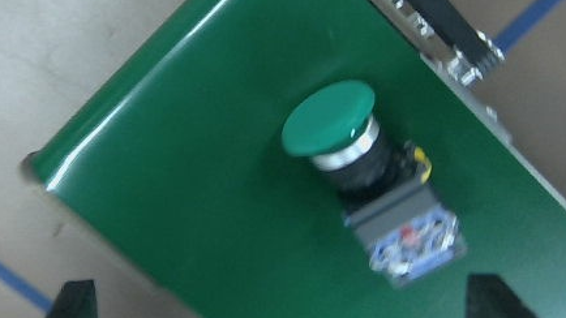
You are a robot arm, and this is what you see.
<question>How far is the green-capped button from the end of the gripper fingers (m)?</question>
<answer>0.089</answer>
